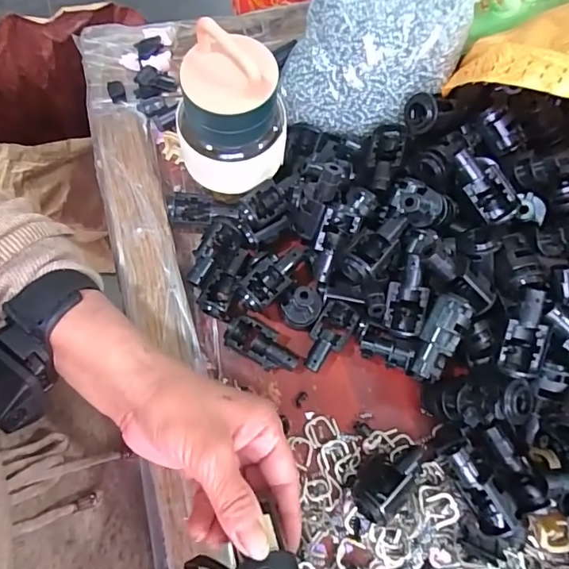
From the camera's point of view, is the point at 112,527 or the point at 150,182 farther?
the point at 150,182

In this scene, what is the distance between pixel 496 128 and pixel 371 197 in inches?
3.75

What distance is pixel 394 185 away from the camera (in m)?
0.321

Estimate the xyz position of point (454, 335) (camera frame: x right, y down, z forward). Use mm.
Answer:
(102, 30, 287)

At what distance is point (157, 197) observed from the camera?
350 mm

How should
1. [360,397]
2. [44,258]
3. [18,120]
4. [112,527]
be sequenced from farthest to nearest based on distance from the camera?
[18,120]
[360,397]
[112,527]
[44,258]

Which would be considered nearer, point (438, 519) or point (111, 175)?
point (438, 519)

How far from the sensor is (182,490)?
0.949ft

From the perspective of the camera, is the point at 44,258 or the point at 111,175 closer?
the point at 44,258

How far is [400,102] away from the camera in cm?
33.1

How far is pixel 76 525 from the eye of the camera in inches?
10.41

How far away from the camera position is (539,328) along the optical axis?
0.939 ft

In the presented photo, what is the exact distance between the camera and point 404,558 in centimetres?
29.5

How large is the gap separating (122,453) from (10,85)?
62.2 centimetres

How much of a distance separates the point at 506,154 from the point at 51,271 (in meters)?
0.315

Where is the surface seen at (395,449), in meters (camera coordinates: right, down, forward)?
(0.074, 0.111, 0.318)

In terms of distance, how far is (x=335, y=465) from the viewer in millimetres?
311

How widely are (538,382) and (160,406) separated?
0.228 m

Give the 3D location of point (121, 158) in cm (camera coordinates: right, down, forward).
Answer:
(-13.2, -10.2, 35.3)

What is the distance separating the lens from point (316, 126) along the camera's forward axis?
35.9cm

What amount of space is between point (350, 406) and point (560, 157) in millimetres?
214

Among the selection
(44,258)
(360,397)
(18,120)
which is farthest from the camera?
(18,120)

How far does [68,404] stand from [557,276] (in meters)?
0.333
